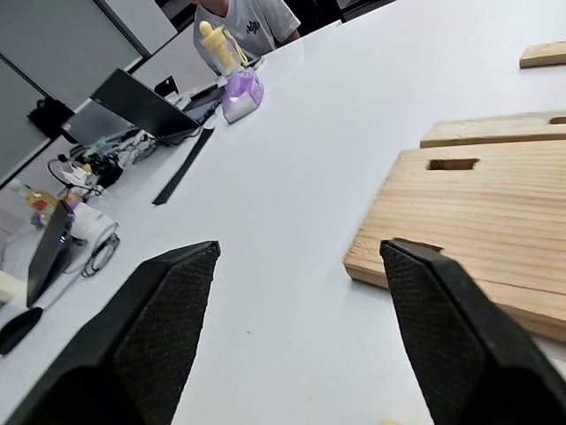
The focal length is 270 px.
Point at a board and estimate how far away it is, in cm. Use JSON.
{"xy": [551, 53], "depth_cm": 25.4}
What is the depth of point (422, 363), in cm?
7.1
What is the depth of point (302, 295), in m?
0.248
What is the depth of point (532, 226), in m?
0.161
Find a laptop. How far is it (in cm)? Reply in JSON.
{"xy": [175, 123], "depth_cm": 80.7}
